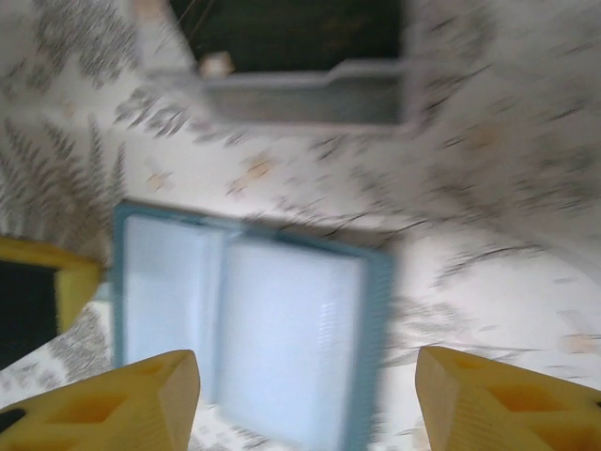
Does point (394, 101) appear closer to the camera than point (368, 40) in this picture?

no

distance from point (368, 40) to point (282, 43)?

3.1 cm

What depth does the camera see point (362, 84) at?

13.8 cm

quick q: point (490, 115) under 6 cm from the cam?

no

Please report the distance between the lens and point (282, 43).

13.1 cm

